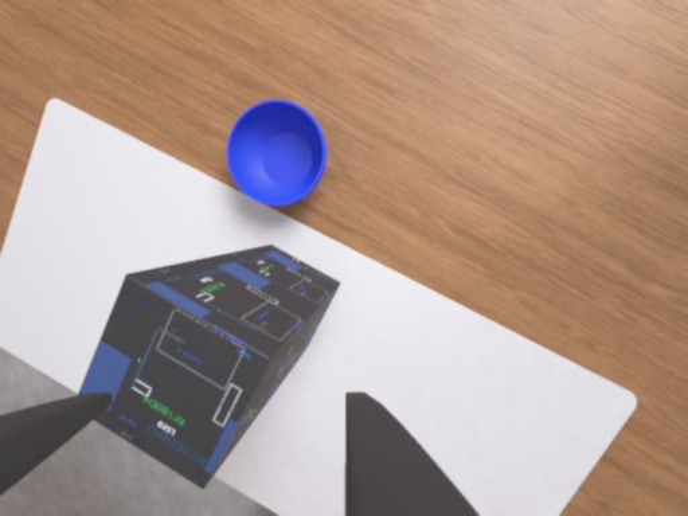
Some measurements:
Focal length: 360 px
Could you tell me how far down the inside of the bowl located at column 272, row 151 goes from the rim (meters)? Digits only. 0.035
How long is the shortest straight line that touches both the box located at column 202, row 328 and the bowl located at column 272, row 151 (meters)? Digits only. 0.042
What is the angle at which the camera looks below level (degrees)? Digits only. 79
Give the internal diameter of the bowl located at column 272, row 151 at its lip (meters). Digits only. 0.091
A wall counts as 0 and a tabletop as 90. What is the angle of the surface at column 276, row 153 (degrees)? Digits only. 90
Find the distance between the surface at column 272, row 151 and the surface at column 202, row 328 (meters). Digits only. 0.239
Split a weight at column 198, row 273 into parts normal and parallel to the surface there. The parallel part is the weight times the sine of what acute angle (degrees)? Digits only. 90
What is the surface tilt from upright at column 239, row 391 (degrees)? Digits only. 90
